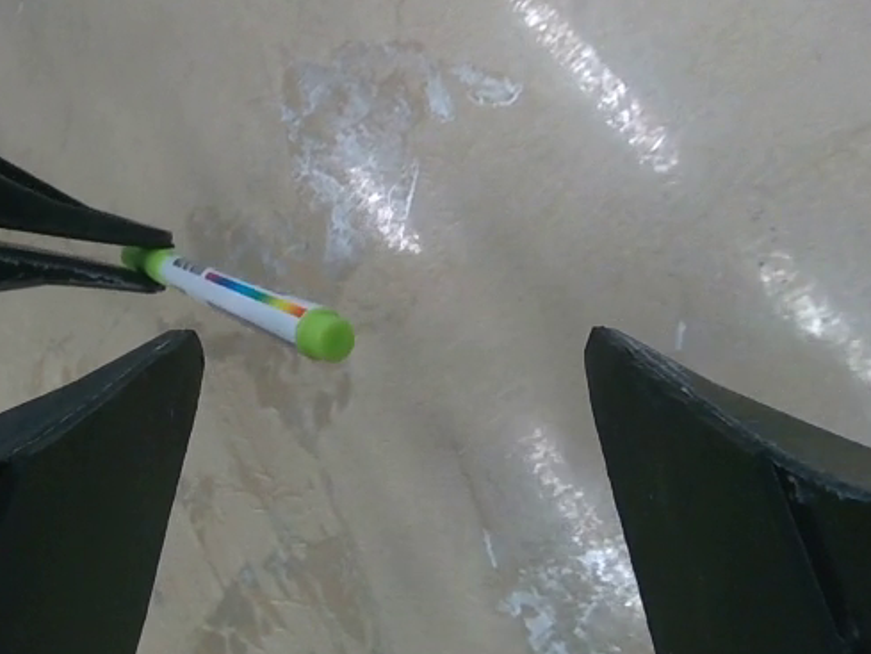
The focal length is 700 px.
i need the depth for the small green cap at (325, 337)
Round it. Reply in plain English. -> From the viewpoint of this photo, the small green cap at (325, 337) is 13 centimeters away.
